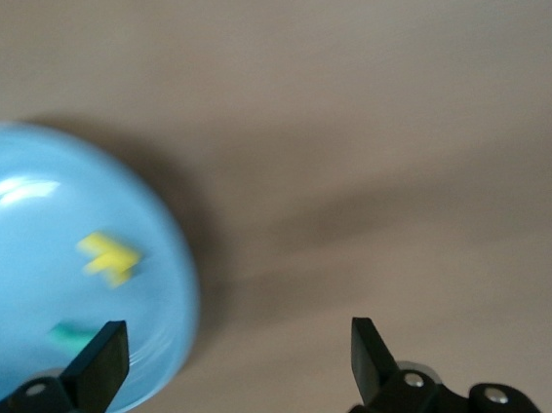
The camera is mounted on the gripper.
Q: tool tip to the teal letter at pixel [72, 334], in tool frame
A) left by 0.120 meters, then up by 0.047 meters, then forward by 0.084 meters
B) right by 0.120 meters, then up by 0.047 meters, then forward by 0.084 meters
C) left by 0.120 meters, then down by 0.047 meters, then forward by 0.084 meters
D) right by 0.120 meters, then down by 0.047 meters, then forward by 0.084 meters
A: C
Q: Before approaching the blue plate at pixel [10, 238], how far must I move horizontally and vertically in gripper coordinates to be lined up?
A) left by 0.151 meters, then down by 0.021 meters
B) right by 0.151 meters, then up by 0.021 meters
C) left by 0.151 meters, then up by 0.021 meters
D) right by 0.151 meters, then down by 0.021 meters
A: C
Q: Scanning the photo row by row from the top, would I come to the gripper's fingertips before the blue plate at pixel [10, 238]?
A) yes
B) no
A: B
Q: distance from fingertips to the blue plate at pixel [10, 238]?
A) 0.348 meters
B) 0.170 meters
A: B
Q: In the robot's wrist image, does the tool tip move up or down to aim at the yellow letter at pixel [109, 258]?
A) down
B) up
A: B
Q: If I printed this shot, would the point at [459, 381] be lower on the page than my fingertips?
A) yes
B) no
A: A
